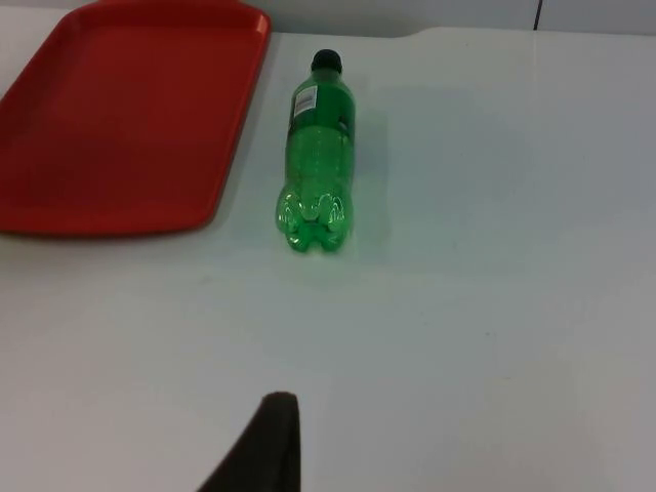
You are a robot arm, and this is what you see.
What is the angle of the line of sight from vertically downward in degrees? 42
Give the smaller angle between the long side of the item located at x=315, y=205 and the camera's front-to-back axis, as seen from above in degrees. 7
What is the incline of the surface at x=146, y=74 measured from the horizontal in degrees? 0
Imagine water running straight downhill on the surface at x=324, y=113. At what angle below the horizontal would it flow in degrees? 15
